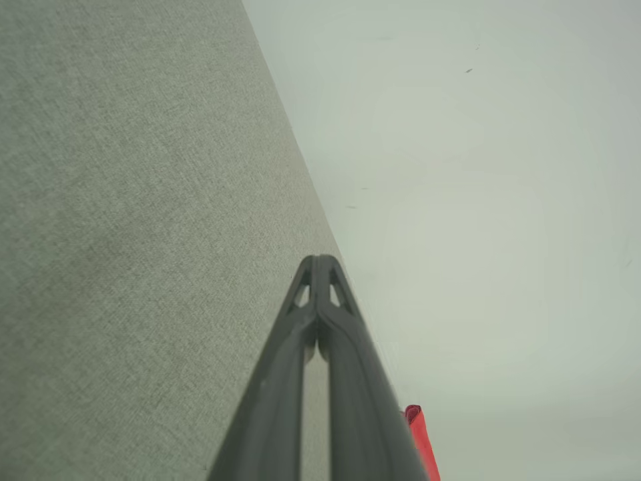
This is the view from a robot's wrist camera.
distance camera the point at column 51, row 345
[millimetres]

105 millimetres

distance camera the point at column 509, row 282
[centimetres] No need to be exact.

68 centimetres

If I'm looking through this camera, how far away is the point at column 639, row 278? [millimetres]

614 millimetres

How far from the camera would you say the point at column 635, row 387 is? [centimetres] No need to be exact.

74 centimetres

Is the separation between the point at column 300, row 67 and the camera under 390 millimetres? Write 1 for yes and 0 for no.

0

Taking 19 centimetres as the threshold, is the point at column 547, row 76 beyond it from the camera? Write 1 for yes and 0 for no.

1

